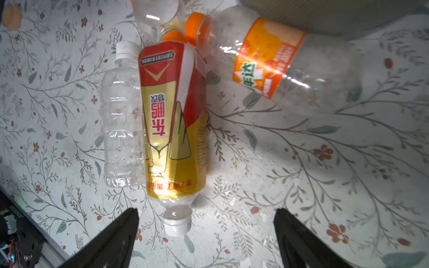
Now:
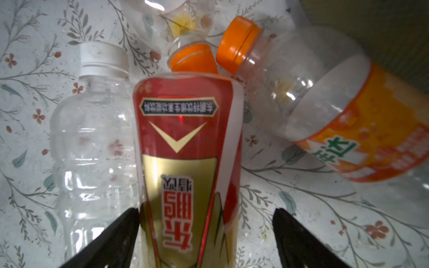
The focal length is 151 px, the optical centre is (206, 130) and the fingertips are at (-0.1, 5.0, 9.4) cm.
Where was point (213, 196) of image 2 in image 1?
[175, 102]
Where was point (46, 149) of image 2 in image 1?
[97, 120]
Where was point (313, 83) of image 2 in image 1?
[226, 34]
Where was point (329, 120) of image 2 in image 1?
[237, 52]
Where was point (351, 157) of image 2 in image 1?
[257, 74]
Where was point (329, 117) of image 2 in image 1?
[237, 51]
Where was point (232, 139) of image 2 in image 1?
[186, 73]
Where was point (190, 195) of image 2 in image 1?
[163, 103]
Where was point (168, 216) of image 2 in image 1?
[153, 117]
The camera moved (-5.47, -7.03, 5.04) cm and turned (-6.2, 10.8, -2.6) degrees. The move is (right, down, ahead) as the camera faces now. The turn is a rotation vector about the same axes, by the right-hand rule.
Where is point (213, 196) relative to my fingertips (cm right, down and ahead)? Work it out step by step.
Match in image 1: (175, 102)
Lens distortion: small
With the camera's turn undone = (175, 102) rotated by (6.2, -10.8, 2.6) degrees = (144, 80)
Shift in y = 80 − 196 = -116 px
Pixels from centre = 80 − 130 = -50 px
Depth = (focal length × move down − pixels from centre × move ahead) ÷ shift = (151 × (-7.03) − (-50) × 5.04) ÷ (-116) = (-1061.53 − (-252)) ÷ (-116) = -809.53 ÷ (-116) = 7.0 cm
Right of the camera ≈ 0.3 cm
Down from the camera ≈ 2.8 cm
Offset = (right, down, depth) − fingertips = (0.3, 2.8, 7.0) − (-0.1, 5.0, 9.4) = (0.4, -2.2, -2.4) cm
Between the fingers? no
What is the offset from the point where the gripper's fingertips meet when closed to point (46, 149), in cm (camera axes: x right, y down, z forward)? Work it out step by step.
Match in image 1: (97, 120)
Lens distortion: small
With the camera's turn undone = (97, 120) rotated by (6.2, -10.8, 2.6) degrees = (45, 93)
Shift in y = 93 − 149 = -56 px
Pixels from centre = 93 − 130 = -37 px
Depth = (focal length × move down − pixels from centre × move ahead) ÷ shift = (151 × (-7.03) − (-37) × 5.04) ÷ (-56) = (-1061.53 − (-186.48)) ÷ (-56) = -875.05 ÷ (-56) = 15.6 cm
Right of the camera = (x − centre x) × depth ÷ focal length = (46 − 206) × 15.6 ÷ 151 = -16.5 cm
Down from the camera = (y − centre y) × depth ÷ focal length = (149 − 130) × 15.6 ÷ 151 = 2.0 cm
Offset = (right, down, depth) − fingertips = (-16.5, 2.0, 15.6) − (-0.1, 5.0, 9.4) = (-16.4, -3.0, 6.2) cm
Between the fingers? no
